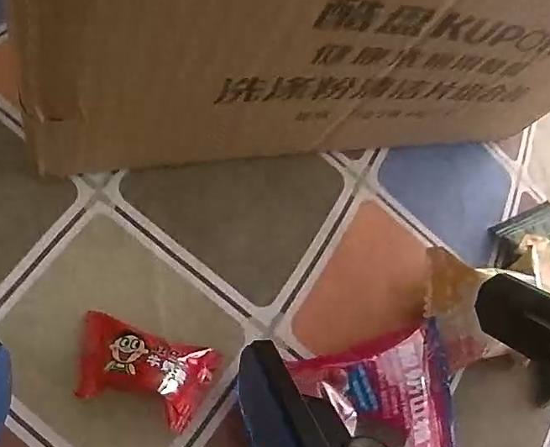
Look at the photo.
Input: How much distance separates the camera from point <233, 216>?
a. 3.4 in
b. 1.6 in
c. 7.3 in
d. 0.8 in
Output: c. 7.3 in
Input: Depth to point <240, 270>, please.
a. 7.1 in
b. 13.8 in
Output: a. 7.1 in
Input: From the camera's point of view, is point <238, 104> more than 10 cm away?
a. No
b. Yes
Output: b. Yes
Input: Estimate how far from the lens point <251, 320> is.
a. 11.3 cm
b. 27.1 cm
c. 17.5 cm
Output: c. 17.5 cm
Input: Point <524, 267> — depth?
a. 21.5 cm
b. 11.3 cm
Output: a. 21.5 cm
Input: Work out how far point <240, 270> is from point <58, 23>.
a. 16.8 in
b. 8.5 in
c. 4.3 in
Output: c. 4.3 in
